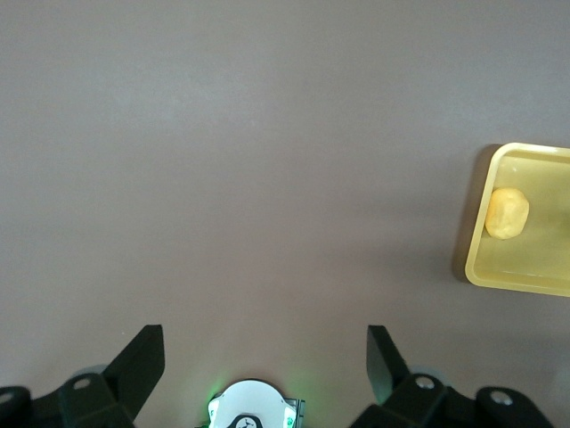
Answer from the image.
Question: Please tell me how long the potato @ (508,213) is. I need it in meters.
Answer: About 0.088 meters

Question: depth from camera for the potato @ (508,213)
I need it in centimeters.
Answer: About 58.1 centimeters

